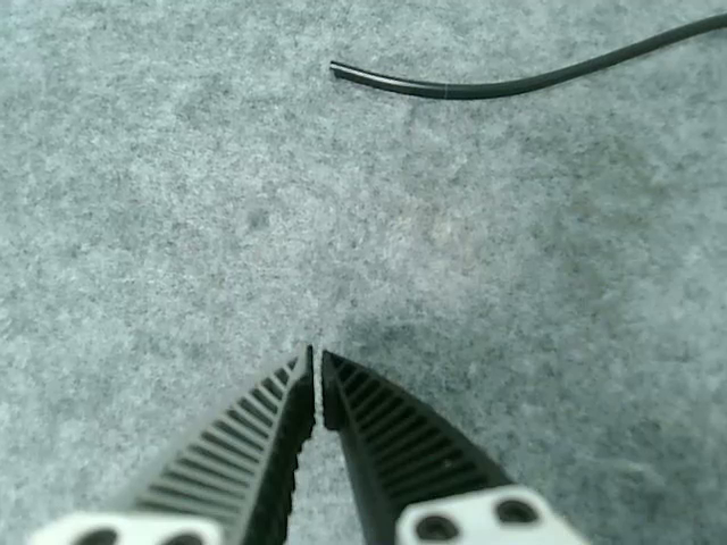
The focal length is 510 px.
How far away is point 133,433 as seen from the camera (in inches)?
5.85

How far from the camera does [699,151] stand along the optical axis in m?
0.158

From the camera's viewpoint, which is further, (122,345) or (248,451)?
(122,345)

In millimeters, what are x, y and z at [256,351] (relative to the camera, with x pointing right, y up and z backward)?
(-31, -23, -152)

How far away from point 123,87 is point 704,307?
0.191 meters

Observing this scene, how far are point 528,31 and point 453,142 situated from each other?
0.149ft

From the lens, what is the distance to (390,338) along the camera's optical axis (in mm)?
152

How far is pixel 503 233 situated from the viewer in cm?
15.5

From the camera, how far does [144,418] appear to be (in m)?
0.149

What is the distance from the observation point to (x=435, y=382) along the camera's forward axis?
0.150 metres

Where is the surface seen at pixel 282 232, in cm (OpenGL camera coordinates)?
(-2.4, 1.3, -15.7)

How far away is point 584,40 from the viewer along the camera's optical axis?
16.5 cm

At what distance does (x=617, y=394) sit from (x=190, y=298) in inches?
5.05

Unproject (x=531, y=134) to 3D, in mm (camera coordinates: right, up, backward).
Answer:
(53, 43, -160)

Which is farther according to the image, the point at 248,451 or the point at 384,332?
the point at 384,332

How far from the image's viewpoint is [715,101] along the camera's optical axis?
16.1 cm

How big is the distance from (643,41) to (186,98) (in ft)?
0.482

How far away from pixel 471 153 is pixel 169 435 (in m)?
0.123

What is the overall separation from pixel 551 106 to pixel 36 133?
0.163m

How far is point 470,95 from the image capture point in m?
0.161

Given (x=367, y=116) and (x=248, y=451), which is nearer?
(x=248, y=451)
